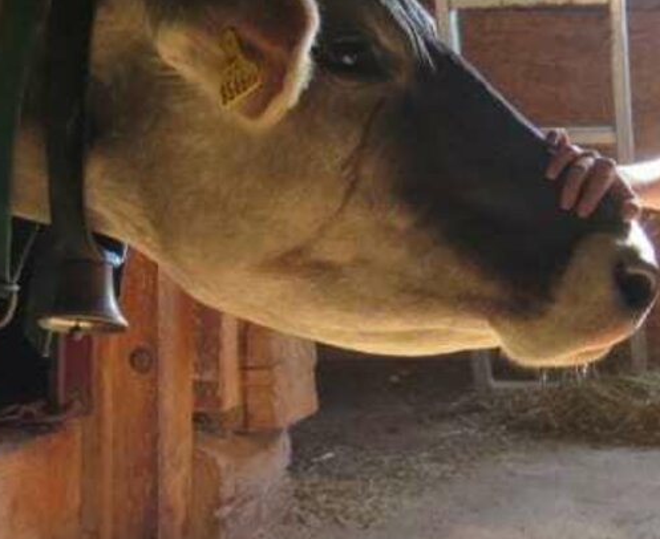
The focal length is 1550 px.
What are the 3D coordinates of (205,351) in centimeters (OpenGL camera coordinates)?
(-26, -17, -333)

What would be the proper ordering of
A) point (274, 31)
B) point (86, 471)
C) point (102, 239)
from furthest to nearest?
point (86, 471) → point (102, 239) → point (274, 31)

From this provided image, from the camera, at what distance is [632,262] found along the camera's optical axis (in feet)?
5.78

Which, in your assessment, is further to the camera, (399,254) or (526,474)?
(526,474)

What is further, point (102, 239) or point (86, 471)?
point (86, 471)

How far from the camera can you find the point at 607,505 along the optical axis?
3.89 m

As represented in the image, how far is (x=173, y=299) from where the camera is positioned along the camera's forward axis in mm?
3167

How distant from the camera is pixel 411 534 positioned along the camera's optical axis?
362cm

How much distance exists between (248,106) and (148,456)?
166 cm

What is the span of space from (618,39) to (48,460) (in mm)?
2657

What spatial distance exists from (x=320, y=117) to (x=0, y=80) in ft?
1.16

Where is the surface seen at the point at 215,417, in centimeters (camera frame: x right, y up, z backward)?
(-25, -32, -343)

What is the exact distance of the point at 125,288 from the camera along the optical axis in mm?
3117

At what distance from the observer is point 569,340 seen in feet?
5.65

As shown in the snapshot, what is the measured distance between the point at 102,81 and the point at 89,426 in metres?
1.49

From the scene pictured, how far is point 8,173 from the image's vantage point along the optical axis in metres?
1.74

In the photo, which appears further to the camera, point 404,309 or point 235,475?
point 235,475

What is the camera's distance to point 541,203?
1.76m

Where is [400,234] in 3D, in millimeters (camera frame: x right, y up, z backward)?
(80, 40, -1753)

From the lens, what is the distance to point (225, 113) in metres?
1.72

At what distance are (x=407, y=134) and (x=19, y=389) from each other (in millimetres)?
2309

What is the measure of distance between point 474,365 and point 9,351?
1.84 m

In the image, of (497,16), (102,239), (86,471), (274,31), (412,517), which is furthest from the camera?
(497,16)
